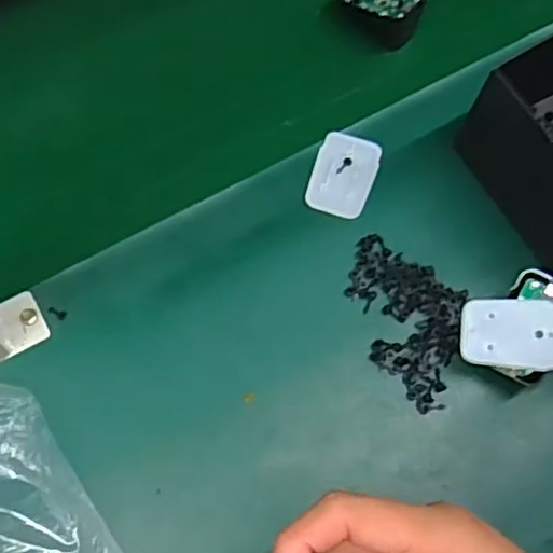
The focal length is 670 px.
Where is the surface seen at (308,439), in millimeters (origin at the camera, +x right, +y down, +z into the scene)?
(21, 109, 446)

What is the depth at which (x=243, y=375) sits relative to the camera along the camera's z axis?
453 mm

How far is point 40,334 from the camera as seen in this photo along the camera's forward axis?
0.45 meters

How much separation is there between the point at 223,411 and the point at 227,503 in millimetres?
60

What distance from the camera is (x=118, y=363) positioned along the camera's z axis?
0.44 m

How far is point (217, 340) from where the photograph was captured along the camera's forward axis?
459 mm

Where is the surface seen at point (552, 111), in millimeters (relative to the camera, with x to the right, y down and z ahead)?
(211, -126, 551)

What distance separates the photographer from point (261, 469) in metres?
0.43

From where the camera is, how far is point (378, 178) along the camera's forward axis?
0.52 metres

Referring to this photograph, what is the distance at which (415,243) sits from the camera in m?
0.51

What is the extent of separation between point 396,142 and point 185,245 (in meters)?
0.18

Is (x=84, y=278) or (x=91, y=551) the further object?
(x=84, y=278)

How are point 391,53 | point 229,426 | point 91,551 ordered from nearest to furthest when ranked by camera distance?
point 91,551, point 229,426, point 391,53

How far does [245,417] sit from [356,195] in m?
0.18

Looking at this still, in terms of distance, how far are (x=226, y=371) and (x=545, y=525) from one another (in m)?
0.23

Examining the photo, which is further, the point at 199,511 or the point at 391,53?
the point at 391,53

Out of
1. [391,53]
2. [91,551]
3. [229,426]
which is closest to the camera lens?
[91,551]

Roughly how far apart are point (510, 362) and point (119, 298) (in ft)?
0.85

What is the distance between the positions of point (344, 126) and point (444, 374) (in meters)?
0.21

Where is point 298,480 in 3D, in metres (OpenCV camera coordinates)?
(0.014, 0.133, 0.435)

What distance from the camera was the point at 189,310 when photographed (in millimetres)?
462

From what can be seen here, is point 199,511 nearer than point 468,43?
Yes

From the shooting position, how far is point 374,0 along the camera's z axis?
1.874 ft
